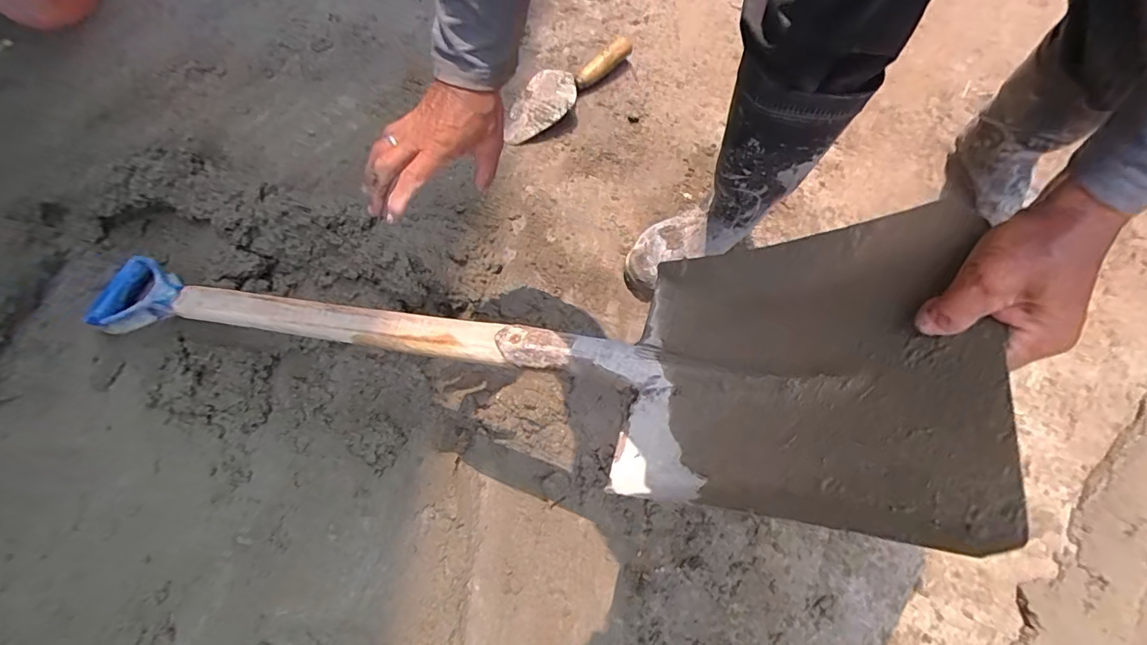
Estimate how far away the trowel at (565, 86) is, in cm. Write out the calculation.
Endpoints: (505, 144), (623, 36)
Actual span ≈ 28.3 cm
Span in pixels = √((623 - 505)² + (144 - 36)²) = 160 px
Focal length ≈ 510 px
Depth = focal length × actual span / span in pixels = 510 × 28.3 / 160 = 90.2 cm
